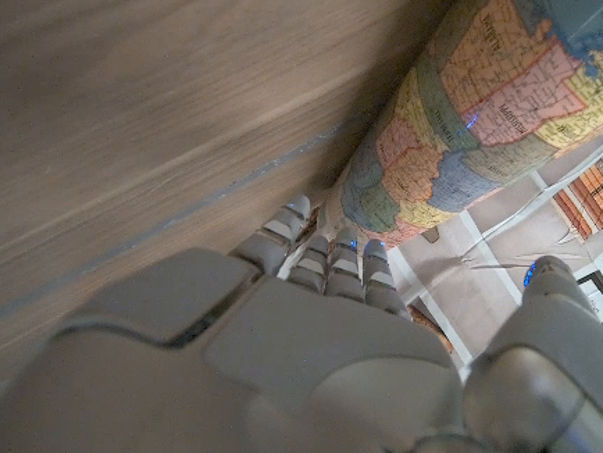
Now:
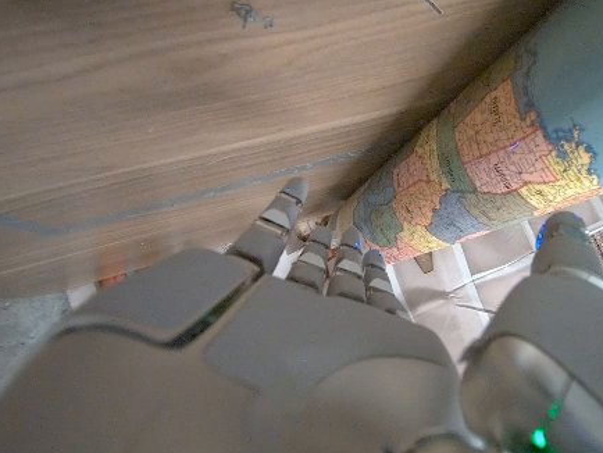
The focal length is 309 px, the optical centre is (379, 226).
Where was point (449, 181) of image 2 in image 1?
[445, 141]
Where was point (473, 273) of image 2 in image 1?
[482, 230]
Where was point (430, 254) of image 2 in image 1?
[435, 227]
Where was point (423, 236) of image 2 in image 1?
[425, 212]
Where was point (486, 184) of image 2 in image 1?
[493, 133]
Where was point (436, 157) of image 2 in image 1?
[424, 115]
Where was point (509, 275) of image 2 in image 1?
[520, 224]
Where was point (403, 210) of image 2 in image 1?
[397, 187]
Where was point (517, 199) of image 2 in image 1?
[534, 143]
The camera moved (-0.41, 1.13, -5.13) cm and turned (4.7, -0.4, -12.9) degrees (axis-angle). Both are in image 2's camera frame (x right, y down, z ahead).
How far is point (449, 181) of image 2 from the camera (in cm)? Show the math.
Match in image 1: (445, 141)
Lens distortion: small, but non-square pixels can throw off triangulation
Estimated depth ≈ 28.2 cm
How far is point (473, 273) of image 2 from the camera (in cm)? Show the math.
Match in image 1: (482, 230)
Lens distortion: small
Without the rotation = (482, 230) rotated by (-4.7, 0.4, 12.9) degrees = (479, 279)
Disparity in x = 479 − 473 = 6 px, too small to triangulate
Estimated depth ≈ 64.5 cm
